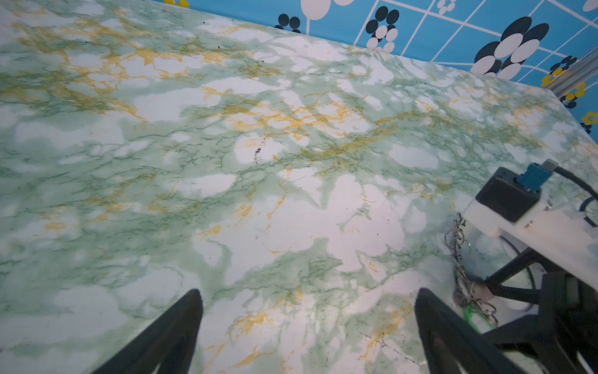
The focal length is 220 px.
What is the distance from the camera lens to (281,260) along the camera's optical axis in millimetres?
215

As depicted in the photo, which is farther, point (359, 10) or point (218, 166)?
point (359, 10)

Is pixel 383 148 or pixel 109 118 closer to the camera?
pixel 109 118

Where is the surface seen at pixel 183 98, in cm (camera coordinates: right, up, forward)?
(-14.1, 10.2, 26.7)

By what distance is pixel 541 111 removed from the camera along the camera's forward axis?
48.3 cm

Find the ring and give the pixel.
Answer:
(461, 263)

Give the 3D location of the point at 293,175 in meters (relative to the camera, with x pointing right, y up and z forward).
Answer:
(-0.005, 0.014, 0.257)

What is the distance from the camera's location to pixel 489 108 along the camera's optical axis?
428 mm

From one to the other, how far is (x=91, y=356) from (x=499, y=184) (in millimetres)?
323

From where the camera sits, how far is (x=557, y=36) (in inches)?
18.03

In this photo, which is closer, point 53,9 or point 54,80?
point 54,80

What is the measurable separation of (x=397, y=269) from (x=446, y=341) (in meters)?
0.175

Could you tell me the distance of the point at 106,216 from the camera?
198 mm

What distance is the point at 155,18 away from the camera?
0.316 m

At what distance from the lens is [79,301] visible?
0.567 feet

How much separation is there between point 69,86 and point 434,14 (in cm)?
58.7

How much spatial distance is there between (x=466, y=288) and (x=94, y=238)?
14.53 inches

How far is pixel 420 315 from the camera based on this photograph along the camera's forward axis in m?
0.092
